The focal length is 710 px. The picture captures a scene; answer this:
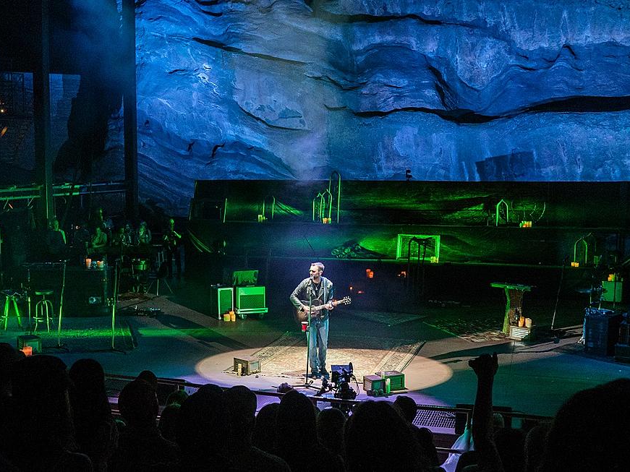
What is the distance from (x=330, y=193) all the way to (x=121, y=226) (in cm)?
594

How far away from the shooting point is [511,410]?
7233 millimetres

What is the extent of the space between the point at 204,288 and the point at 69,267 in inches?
163

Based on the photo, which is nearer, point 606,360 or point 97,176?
point 606,360

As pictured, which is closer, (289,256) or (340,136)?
(289,256)

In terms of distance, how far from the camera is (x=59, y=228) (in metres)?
19.4

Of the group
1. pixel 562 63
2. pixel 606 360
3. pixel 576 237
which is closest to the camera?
pixel 606 360

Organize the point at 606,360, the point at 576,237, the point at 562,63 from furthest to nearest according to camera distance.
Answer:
the point at 562,63 > the point at 576,237 > the point at 606,360

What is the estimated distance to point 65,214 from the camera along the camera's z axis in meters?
20.2

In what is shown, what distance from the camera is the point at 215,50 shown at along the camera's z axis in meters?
26.9

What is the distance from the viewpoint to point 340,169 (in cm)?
2602

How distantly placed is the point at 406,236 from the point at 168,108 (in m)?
12.8

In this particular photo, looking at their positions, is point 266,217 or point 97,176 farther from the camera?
point 97,176

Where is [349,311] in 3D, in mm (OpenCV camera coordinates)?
(835, 1810, 16984)

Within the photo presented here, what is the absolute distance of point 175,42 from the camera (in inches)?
1059

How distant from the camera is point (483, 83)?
80.5ft

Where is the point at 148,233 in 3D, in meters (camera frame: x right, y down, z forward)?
(-4.57, -0.08, 19.38)

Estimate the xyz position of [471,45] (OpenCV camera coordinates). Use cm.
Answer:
(541, -659, 2443)

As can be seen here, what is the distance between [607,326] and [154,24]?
2058 centimetres

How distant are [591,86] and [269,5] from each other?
11.7 meters

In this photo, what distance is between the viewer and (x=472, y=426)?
3.22m

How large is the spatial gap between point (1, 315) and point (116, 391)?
6.88 metres

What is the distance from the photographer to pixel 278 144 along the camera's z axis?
2669 cm
